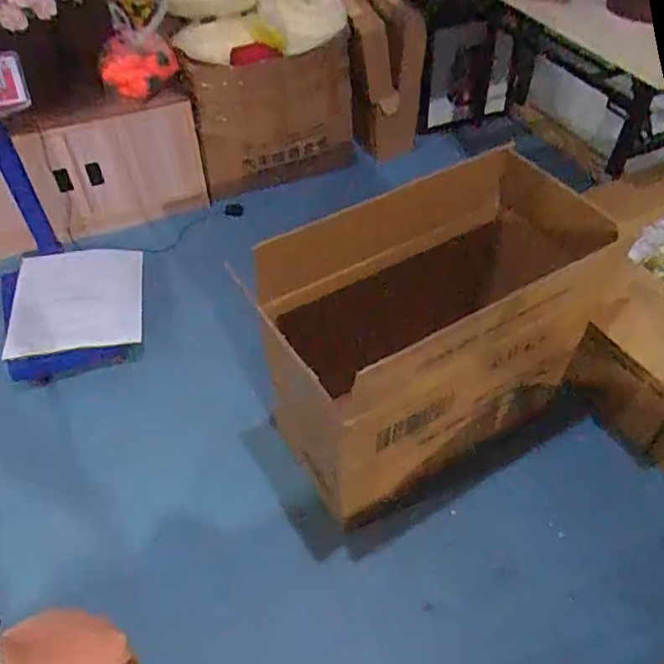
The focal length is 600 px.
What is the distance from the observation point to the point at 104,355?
172.8 cm

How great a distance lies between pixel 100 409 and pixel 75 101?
89.0 centimetres

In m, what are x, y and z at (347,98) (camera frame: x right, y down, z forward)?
(0.056, -0.849, 2.182)

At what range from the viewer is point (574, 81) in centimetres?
216.3

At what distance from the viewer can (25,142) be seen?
6.118 ft

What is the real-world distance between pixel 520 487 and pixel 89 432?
4.092 feet

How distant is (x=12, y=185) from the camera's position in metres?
2.003

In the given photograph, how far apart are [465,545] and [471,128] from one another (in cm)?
192.9

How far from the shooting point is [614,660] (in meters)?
1.220

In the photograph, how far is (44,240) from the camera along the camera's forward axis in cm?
230.7

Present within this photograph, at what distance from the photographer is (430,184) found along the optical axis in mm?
1338

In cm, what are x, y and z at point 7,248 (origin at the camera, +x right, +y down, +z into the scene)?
(-110.1, -28.3, 203.9)

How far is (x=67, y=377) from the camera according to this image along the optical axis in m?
1.791

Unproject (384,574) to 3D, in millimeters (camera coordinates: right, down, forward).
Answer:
(121, 560, 1385)

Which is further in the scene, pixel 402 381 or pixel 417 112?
pixel 417 112

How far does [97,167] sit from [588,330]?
63.37 inches

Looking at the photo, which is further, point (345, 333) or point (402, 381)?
point (345, 333)

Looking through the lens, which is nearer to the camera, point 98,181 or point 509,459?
point 509,459

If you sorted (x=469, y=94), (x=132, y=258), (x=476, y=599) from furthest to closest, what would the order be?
(x=469, y=94) → (x=132, y=258) → (x=476, y=599)

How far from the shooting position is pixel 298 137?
2.225 metres

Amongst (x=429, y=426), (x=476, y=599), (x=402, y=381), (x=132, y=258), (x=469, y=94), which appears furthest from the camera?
(x=469, y=94)

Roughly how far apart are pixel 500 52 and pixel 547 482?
1.655m

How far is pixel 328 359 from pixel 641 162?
3.199 ft
